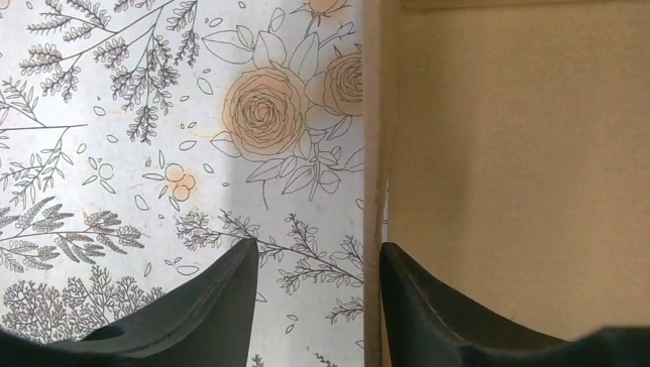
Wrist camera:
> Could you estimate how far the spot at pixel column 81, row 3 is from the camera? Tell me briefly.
Estimated at 21.1 cm.
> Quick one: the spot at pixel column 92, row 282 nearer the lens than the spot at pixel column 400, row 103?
no
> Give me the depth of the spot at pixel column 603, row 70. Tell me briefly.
15.0 cm or so.
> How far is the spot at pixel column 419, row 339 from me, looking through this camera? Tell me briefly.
Roughly 8.2 cm from the viewpoint.
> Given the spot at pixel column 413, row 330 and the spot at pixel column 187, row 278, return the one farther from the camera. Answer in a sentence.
It's the spot at pixel column 187, row 278.
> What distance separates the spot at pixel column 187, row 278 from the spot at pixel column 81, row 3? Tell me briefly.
Looks like 14.3 cm.
